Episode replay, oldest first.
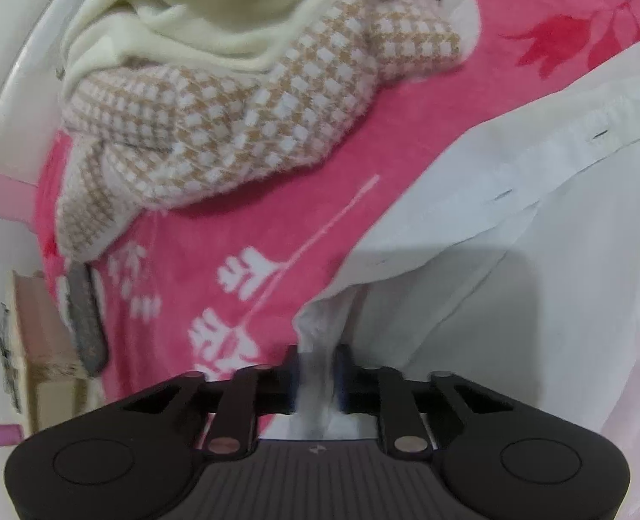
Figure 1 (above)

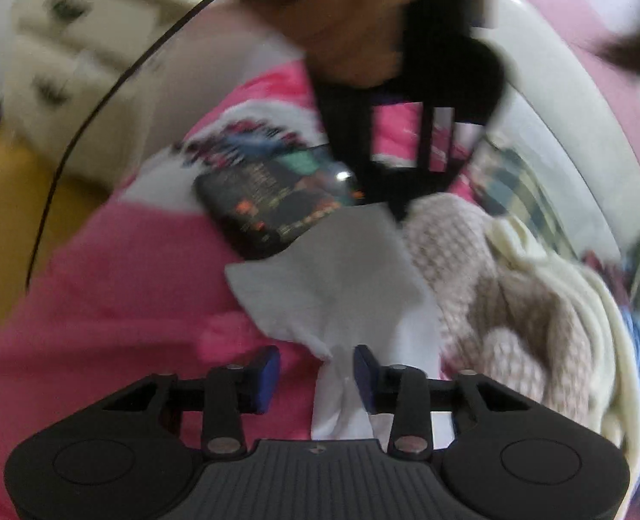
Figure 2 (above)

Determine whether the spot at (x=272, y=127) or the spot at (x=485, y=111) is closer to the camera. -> spot at (x=485, y=111)
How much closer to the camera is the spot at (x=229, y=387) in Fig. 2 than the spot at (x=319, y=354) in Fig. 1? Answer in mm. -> 52
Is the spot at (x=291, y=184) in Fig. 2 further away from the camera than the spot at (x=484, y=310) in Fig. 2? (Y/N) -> N
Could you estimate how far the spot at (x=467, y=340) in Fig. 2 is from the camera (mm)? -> 234
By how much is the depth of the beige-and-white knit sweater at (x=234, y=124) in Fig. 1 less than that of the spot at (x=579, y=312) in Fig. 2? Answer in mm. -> 35
